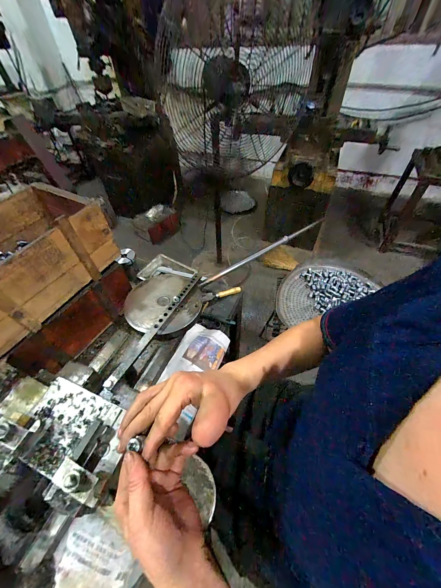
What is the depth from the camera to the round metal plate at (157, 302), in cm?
59.2
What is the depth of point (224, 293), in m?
0.752
